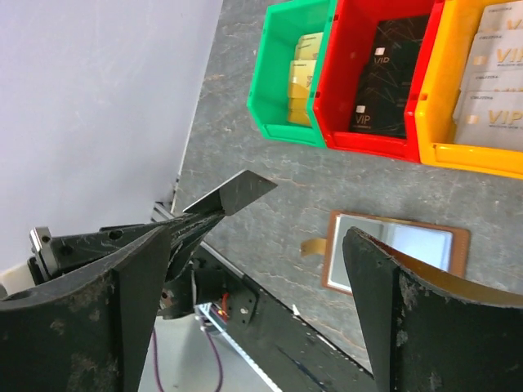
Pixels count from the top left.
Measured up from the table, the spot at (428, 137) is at 5.9 centimetres.
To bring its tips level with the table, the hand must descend 27.9 centimetres.
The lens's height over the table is 38.4 centimetres.
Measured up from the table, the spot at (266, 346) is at 0.0 centimetres.
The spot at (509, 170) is 3.6 centimetres above the table.
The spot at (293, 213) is 0.0 centimetres above the table.
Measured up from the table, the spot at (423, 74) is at 8.1 centimetres.
